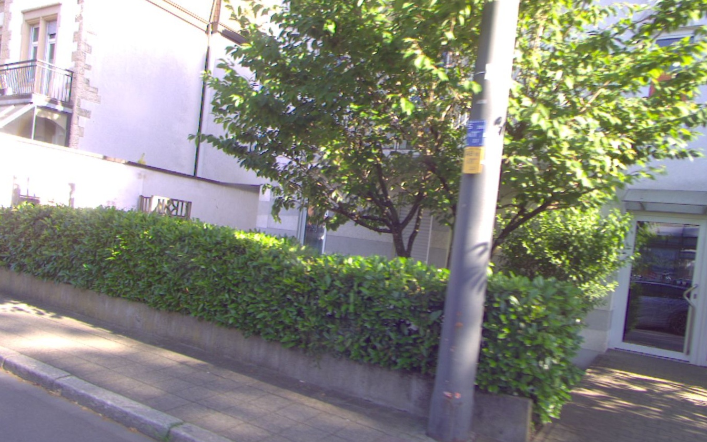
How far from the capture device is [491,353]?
4071mm

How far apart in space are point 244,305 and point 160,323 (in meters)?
1.47

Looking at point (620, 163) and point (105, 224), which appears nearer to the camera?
point (620, 163)

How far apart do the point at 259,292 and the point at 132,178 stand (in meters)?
10.1

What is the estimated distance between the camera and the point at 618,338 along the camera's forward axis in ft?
25.9

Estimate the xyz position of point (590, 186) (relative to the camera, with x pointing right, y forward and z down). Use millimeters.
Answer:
(2138, 4684, -300)

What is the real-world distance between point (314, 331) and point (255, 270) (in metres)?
0.96

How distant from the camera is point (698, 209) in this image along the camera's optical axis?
7432 millimetres

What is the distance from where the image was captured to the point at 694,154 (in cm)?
539

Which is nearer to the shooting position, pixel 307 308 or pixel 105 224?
pixel 307 308

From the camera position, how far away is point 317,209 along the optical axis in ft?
23.8

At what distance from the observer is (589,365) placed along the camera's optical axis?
294 inches

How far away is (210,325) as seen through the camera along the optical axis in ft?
18.8

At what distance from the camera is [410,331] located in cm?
462

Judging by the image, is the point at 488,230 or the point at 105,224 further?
the point at 105,224

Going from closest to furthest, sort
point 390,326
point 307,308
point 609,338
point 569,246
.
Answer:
point 390,326, point 307,308, point 569,246, point 609,338

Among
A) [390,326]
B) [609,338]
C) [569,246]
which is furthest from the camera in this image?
[609,338]

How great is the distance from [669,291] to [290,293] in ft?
40.6

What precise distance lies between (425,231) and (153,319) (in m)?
4.83

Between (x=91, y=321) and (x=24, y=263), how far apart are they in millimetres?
1870

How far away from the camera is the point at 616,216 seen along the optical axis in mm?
7500

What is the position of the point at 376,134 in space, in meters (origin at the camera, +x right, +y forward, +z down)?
(0.25, 5.65, -0.88)

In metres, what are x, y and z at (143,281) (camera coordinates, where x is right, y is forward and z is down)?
(-2.56, 6.32, 0.72)
